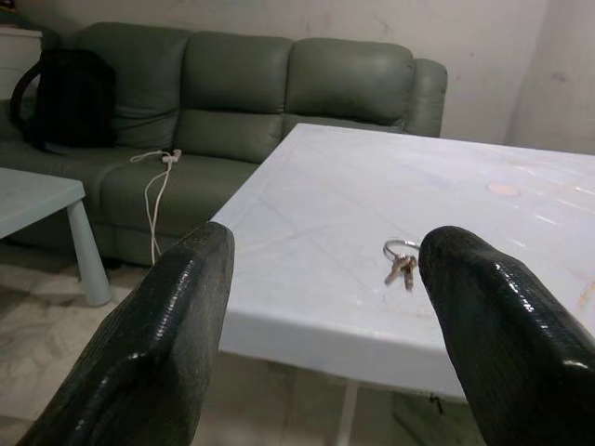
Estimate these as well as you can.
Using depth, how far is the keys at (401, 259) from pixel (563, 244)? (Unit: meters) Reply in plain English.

Best guess: 0.208 m.

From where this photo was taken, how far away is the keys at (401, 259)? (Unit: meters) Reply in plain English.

Close to 0.340 m.

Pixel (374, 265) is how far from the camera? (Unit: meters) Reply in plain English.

0.330 m from the camera.

